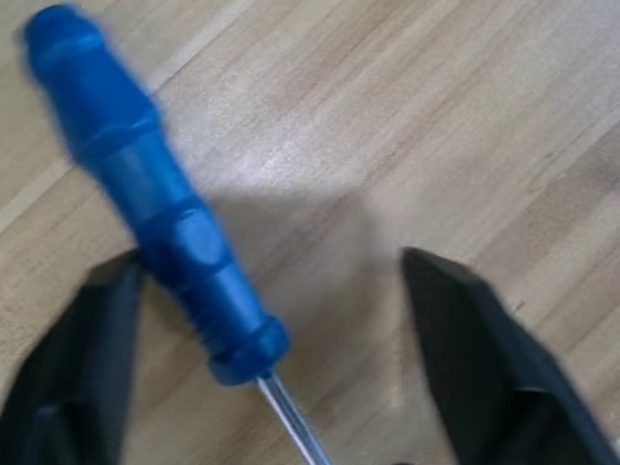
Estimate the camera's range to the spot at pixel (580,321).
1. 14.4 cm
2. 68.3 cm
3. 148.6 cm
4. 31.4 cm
1
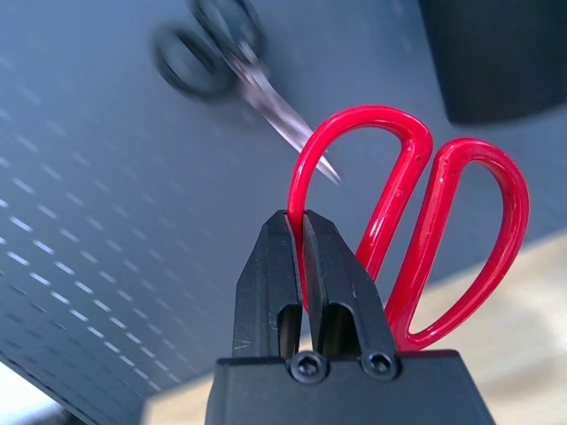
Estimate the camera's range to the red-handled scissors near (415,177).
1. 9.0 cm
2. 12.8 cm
2
